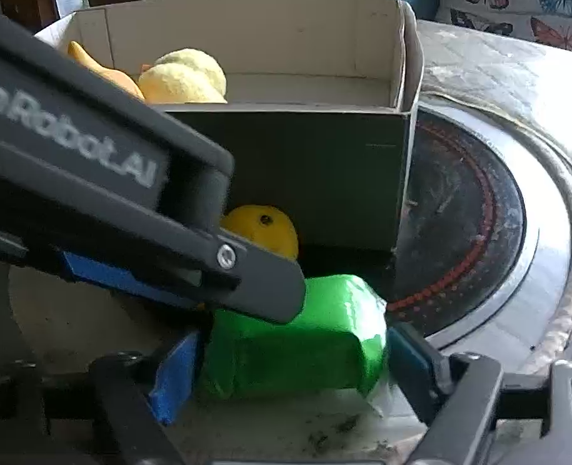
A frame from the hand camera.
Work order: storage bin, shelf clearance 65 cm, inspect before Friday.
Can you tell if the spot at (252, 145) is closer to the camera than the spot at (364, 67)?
Yes

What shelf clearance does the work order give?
65 cm

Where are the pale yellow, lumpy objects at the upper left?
They are in the open box.

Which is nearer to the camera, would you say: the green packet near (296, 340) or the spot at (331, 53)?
green packet near (296, 340)

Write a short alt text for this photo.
A robot gripper is positioned around a shiny green packet in front of an open box.

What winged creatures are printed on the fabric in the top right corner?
Butterflies

